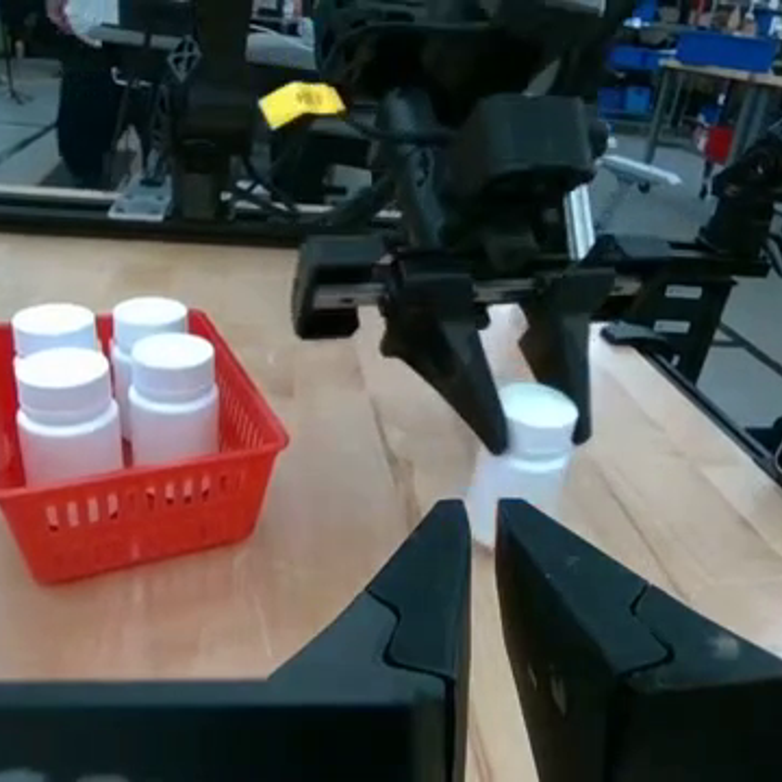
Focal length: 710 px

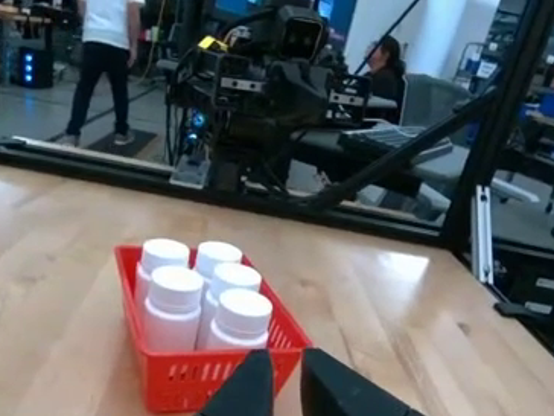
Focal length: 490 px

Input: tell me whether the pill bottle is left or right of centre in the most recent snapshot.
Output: left
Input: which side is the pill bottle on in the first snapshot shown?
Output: right
